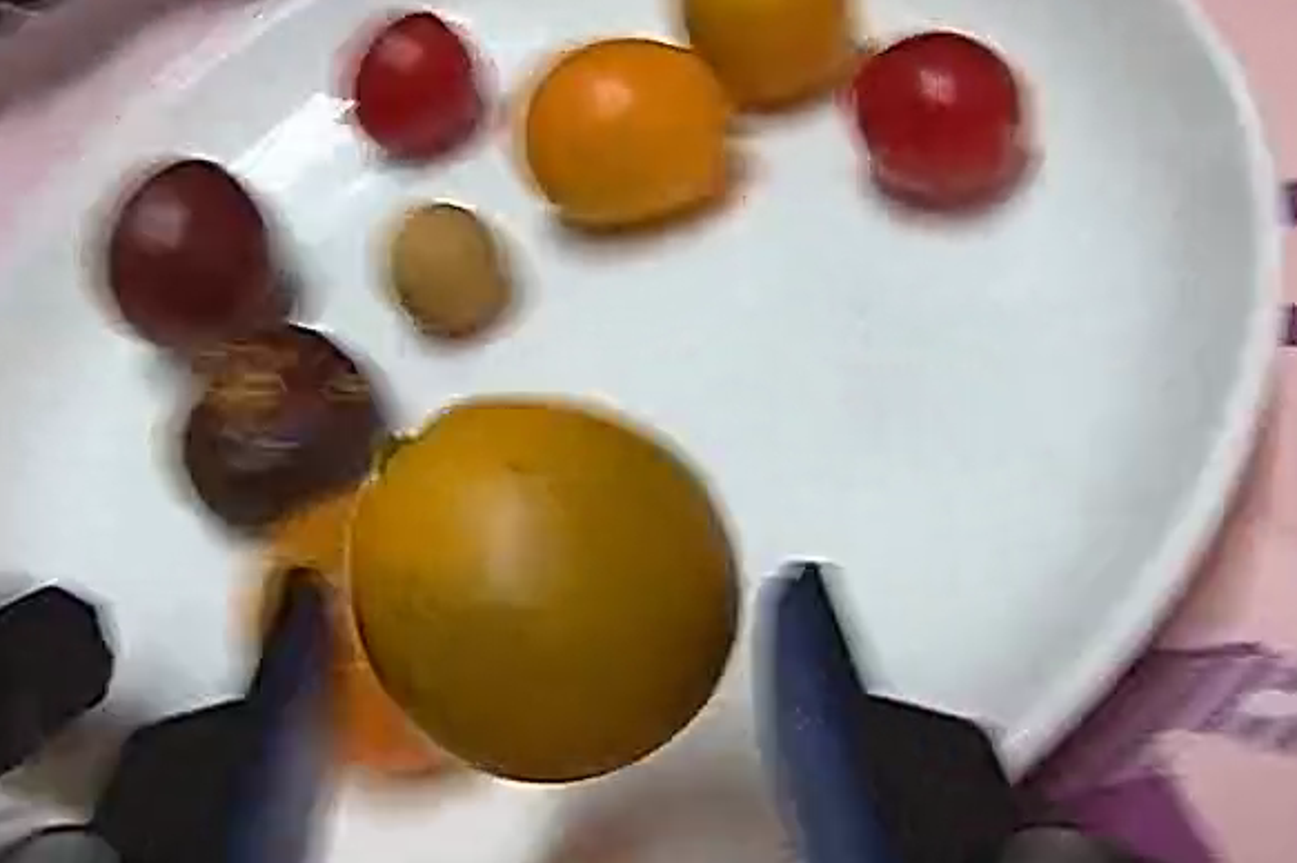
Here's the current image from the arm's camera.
Input: Please work out how wide the orange @ (626, 127) is.
A. 3.8 centimetres B. 2.2 centimetres
Output: A. 3.8 centimetres
Input: distance from camera to the white plate?
A. 20.3 centimetres B. 38.0 centimetres
Output: A. 20.3 centimetres
